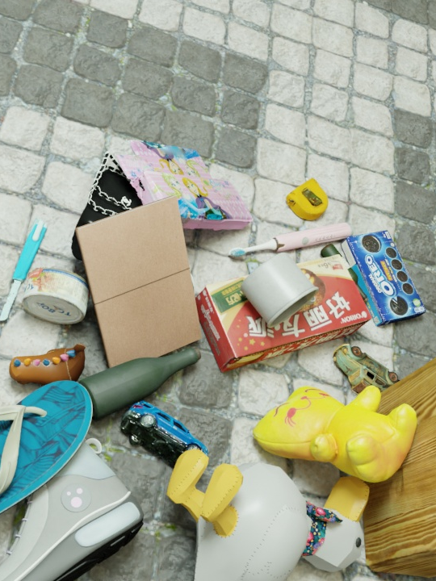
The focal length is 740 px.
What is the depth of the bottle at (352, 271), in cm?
115.2
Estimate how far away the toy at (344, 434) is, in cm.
95.2
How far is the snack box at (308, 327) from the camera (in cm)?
106.9
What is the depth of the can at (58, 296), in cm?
96.9
